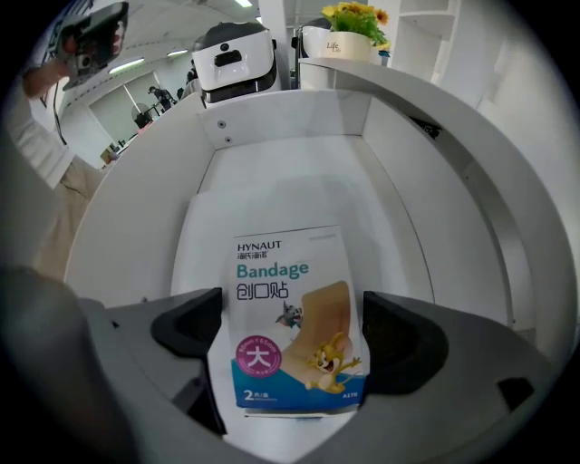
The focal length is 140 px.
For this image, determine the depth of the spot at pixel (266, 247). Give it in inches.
3.9 in

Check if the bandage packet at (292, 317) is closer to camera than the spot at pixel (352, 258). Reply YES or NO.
YES

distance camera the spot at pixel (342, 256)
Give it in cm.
9.4 cm

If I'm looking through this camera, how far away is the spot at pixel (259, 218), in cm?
13.6 cm

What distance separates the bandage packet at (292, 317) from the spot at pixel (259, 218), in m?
0.094 m

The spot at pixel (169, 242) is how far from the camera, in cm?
12.5 cm

